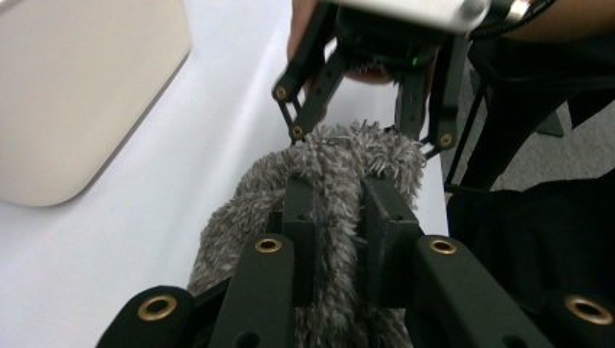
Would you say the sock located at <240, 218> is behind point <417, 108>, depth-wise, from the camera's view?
No.

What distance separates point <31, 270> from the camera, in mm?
About 232 millimeters.

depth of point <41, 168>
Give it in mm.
About 222 millimeters.

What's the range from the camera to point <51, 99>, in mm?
About 205 millimeters.

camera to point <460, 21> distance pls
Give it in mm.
About 128 millimeters.

